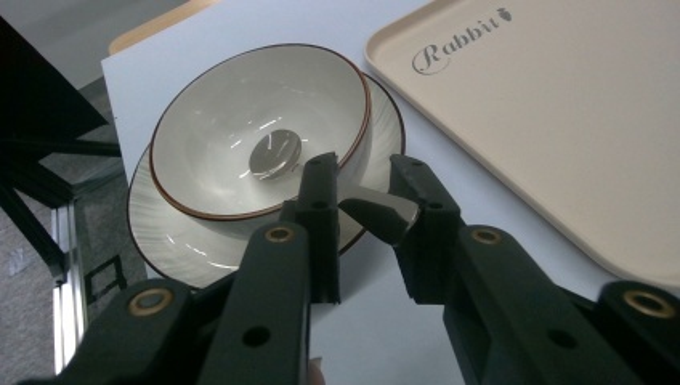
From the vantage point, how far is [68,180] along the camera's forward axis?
4.469ft

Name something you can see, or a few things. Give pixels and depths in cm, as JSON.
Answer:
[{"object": "metal spoon", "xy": [275, 153], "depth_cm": 21.3}, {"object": "beige rabbit tray", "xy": [563, 121], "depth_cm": 22.2}, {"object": "ribbed white plate", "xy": [167, 233], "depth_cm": 21.0}, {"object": "white bowl", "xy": [217, 135], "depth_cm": 21.2}]

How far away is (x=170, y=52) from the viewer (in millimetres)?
380

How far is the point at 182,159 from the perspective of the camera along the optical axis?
0.623ft

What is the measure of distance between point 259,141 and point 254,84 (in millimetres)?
35

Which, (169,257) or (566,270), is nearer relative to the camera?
(566,270)

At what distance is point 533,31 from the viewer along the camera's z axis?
10.78 inches

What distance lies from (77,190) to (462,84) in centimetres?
153.0

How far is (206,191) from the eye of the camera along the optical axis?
0.640 feet

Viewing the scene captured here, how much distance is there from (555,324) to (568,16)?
12.24 inches

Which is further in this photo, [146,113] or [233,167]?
[146,113]

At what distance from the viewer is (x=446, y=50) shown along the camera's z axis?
0.928ft

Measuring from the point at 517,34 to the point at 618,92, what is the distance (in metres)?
0.088

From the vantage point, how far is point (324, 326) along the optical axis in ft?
0.598

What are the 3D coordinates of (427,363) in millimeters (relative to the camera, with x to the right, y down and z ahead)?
(41, 80, 163)

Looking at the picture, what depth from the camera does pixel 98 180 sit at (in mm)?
1332

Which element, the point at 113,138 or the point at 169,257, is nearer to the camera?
the point at 169,257

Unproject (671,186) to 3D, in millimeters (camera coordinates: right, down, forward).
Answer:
(177, -3, 185)
